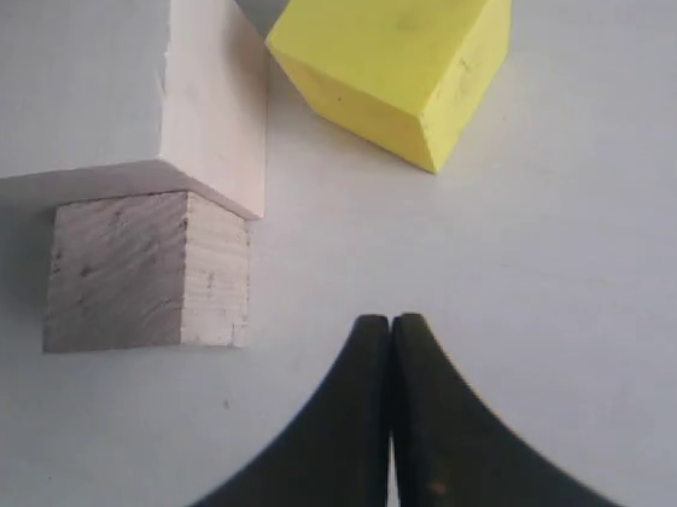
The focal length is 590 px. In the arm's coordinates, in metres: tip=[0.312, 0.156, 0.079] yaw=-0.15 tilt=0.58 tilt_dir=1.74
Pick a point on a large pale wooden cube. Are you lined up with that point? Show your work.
Large pale wooden cube: at (134, 63)
Where the gripper would land: (438, 338)
Gap right in the picture ≈ -0.084 m
Gap up in the picture ≈ 0.082 m
Picture right, in the arm's axes = (cos(yaw), sin(yaw)) = (cos(-0.15), sin(-0.15)) = (0.989, -0.149)
Picture up, in the arm's axes = (-sin(yaw), cos(yaw)) = (0.149, 0.989)
Move = gap right × picture right + gap up × picture up = -0.084 × (0.989, -0.149) + 0.082 × (0.149, 0.989) = (-0.071, 0.094) m
Goal = tip + move = (0.312, 0.156) + (-0.071, 0.094) = (0.241, 0.250) m
Distance to move = √((-0.071)² + 0.094²) = 0.118 m
Lined up (within 0.02 m)? 0.118 ≥ 0.02, so no
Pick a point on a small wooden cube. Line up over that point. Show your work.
Small wooden cube: at (150, 271)
Where the gripper would land: (438, 338)
Gap right in the picture ≈ -0.087 m
Gap up in the picture ≈ 0.022 m
Picture right, in the arm's axes = (cos(yaw), sin(yaw)) = (cos(-0.15), sin(-0.15)) = (0.989, -0.149)
Picture up, in the arm's axes = (-sin(yaw), cos(yaw)) = (0.149, 0.989)
Move = gap right × picture right + gap up × picture up = -0.087 × (0.989, -0.149) + 0.022 × (0.149, 0.989) = (-0.083, 0.035) m
Goal = tip + move = (0.312, 0.156) + (-0.083, 0.035) = (0.229, 0.191) m
Distance to move = √((-0.083)² + 0.035²) = 0.090 m
Lined up before the move (within 0.02 m)? 0.090 ≥ 0.02, so no
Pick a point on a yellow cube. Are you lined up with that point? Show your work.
Yellow cube: at (391, 39)
Where the gripper would land: (438, 338)
Gap right in the picture ≈ -0.009 m
Gap up in the picture ≈ 0.096 m
Picture right, in the arm's axes = (cos(yaw), sin(yaw)) = (cos(-0.15), sin(-0.15)) = (0.989, -0.149)
Picture up, in the arm's axes = (-sin(yaw), cos(yaw)) = (0.149, 0.989)
Move = gap right × picture right + gap up × picture up = -0.009 × (0.989, -0.149) + 0.096 × (0.149, 0.989) = (0.005, 0.096) m
Goal = tip + move = (0.312, 0.156) + (0.005, 0.096) = (0.317, 0.252) m
Distance to move = √(0.005² + 0.096²) = 0.096 m
Lined up (within 0.02 m)? 0.096 ≥ 0.02, so no
